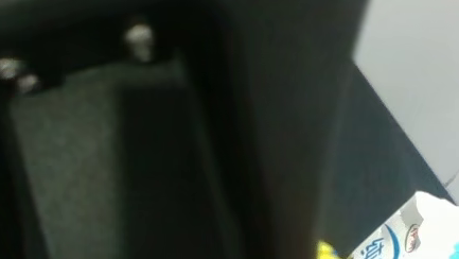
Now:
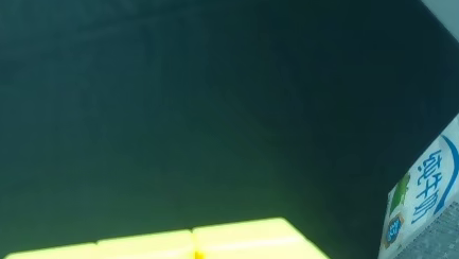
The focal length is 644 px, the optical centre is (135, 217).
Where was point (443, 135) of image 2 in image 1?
[386, 224]
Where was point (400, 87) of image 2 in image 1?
[351, 174]
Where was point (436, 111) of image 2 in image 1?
[382, 200]
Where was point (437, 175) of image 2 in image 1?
out of view
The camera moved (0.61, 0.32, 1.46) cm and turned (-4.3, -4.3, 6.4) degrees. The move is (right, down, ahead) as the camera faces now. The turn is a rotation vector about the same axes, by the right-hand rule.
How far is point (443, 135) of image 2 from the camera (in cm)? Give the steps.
In image 1: (386, 224)
Lens distortion: small
With the camera's turn undone = (386, 224) rotated by (4.3, 4.3, -6.4) degrees = (441, 143)
Parallax in y = 143 − 135 = 8 px, too small to triangulate
Depth by eye ≈ 37.7 cm
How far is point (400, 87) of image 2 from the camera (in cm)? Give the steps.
In image 1: (351, 174)
Lens distortion: small
With the camera's turn undone = (351, 174) rotated by (4.3, 4.3, -6.4) degrees = (399, 96)
Parallax in y = 96 − 87 = 9 px, too small to triangulate
Depth by eye ≈ 49.2 cm
